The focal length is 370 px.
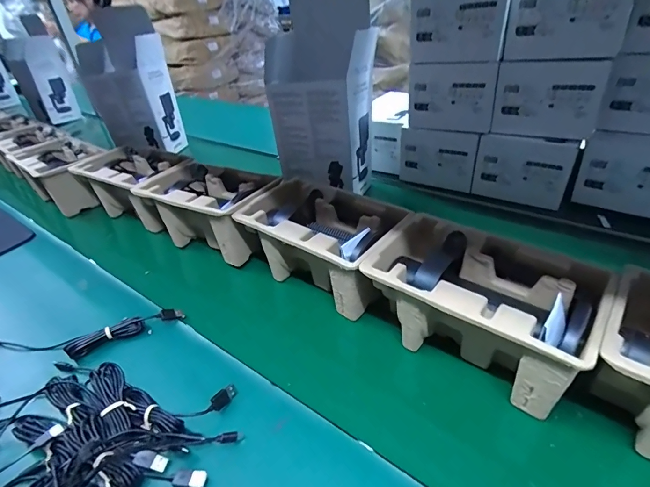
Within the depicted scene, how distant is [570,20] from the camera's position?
521mm

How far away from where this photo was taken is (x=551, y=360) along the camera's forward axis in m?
0.313

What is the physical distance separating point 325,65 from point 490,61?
30.1 cm

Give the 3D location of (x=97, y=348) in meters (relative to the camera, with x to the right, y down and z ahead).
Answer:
(-0.293, 0.136, 0.476)

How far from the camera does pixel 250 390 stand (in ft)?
1.346

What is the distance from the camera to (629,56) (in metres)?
0.547

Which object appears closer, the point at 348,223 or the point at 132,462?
the point at 132,462

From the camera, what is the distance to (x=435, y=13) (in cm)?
58.5

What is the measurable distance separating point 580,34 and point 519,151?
17.7 centimetres

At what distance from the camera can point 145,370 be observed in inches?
17.79

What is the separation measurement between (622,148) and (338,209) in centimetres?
47.9

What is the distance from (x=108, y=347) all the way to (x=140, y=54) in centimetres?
72.8

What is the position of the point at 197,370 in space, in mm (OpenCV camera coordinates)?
(-155, 155, 450)

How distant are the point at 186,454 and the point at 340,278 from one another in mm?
242

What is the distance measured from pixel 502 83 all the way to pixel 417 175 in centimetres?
22.3

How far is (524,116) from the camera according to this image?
61.1 centimetres

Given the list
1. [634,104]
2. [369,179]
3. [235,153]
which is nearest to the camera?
[634,104]

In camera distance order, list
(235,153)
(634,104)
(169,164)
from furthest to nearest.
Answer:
(235,153)
(169,164)
(634,104)

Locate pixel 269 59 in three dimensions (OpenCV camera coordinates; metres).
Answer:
(-0.097, -0.323, 0.645)

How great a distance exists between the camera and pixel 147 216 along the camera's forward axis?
69.5 centimetres

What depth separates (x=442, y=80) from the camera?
2.082 ft

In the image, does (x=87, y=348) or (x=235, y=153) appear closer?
(x=87, y=348)

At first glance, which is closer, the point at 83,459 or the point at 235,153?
the point at 83,459
